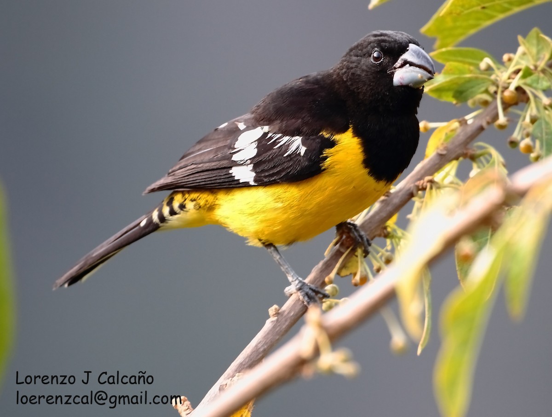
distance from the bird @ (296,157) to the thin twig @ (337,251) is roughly 62 mm
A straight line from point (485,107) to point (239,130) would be 141 mm long.
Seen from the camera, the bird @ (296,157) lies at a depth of 459 mm.
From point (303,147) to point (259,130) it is 33 mm.
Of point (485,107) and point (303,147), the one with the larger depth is point (303,147).
